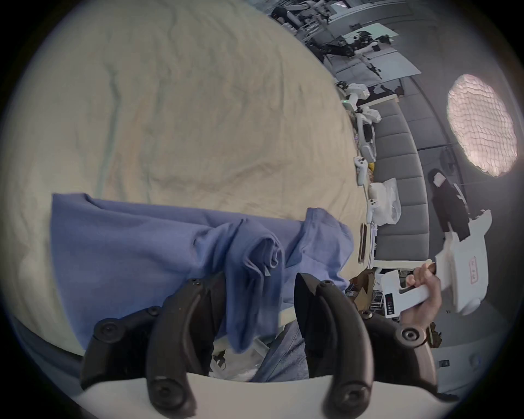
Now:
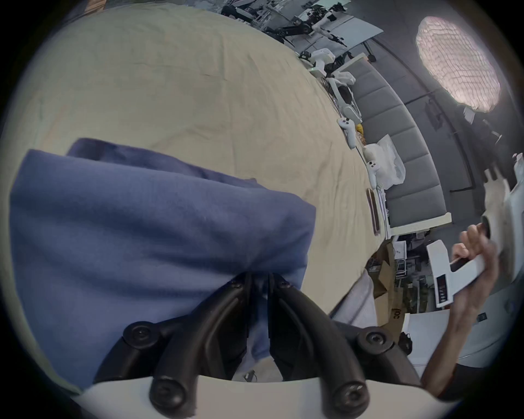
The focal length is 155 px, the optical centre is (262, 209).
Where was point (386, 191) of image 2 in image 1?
[378, 227]
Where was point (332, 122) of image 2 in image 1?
[349, 159]
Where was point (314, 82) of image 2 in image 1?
[344, 117]
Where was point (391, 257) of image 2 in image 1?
[370, 287]
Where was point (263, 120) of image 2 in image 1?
[302, 161]
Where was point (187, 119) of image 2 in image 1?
[258, 154]
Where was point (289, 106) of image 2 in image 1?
[321, 146]
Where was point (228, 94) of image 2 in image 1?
[284, 133]
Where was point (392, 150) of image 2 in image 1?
[394, 193]
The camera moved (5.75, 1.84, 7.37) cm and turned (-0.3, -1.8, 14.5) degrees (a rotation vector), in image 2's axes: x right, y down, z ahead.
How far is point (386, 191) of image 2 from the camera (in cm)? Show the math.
In image 1: (378, 227)
Lens distortion: too large to triangulate
Estimated depth: about 65.5 cm
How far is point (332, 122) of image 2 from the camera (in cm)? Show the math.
In image 1: (349, 159)
Lens distortion: too large to triangulate
Estimated depth: about 42.2 cm
